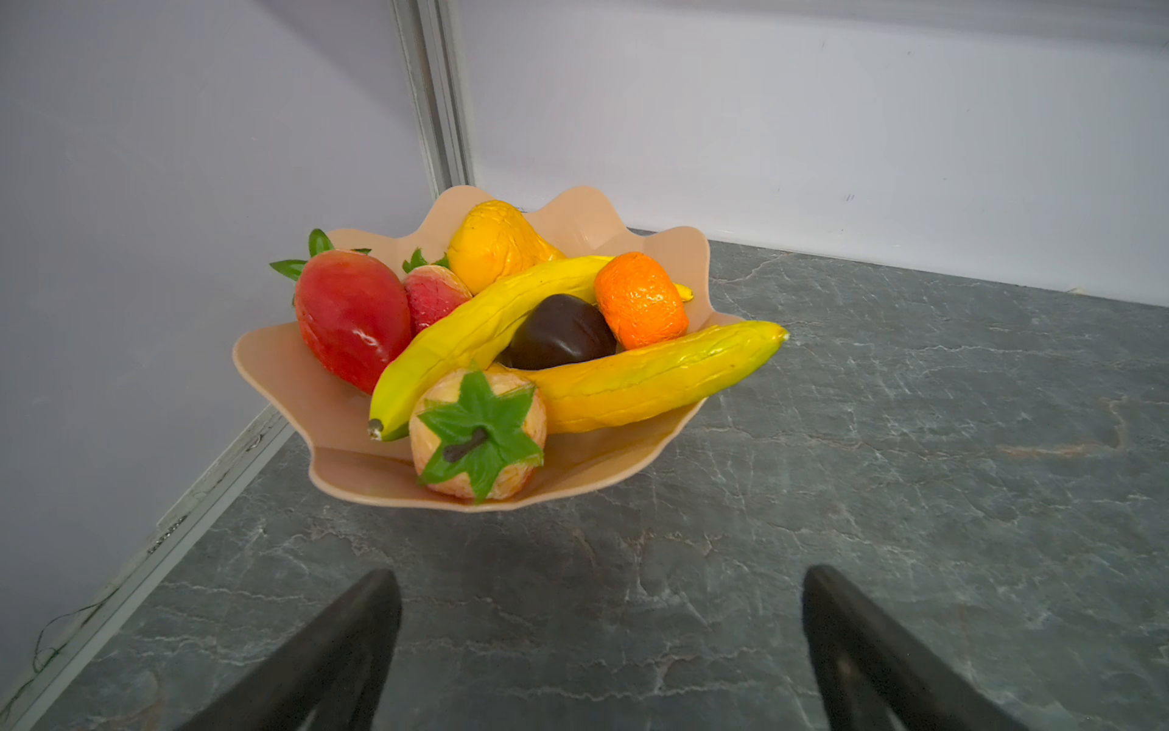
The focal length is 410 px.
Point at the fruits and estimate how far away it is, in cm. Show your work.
Pixel: (505, 330)
Edge pixels: (462, 305), (497, 354)
Apparent size = sqrt((497 - 462)**2 + (354 - 305)**2) = 60 px
Real size ~ 3.0 cm
Distance = focal length * real size / apparent size = 410 * 3.0 / 60 = 20.5 cm
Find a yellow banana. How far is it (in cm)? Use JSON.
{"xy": [652, 374], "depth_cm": 17.2}
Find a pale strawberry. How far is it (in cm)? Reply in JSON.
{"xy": [477, 437], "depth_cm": 13.1}
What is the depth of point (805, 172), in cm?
37.5
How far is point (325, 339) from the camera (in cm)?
19.4
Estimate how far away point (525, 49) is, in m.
0.36
